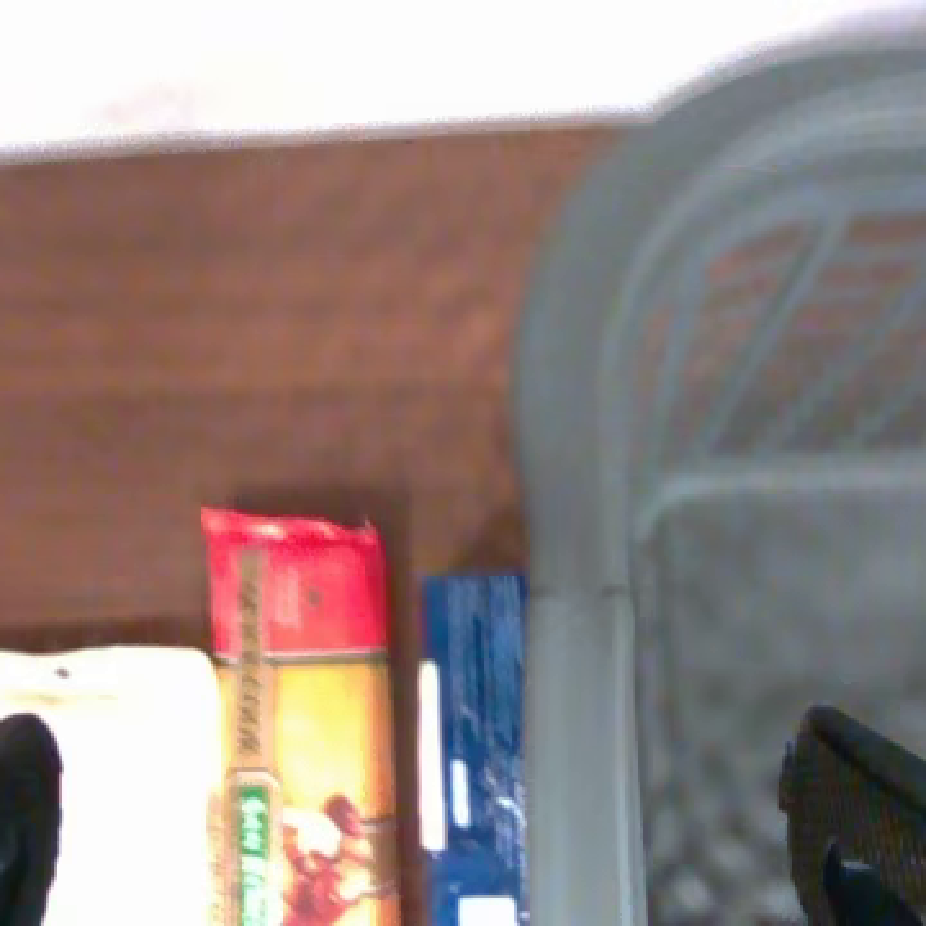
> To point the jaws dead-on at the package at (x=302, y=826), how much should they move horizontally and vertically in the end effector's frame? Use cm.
Shift 6.7 cm to the left and 24.5 cm down.
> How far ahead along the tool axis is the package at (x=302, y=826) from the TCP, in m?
The package at (x=302, y=826) is 0.198 m ahead.
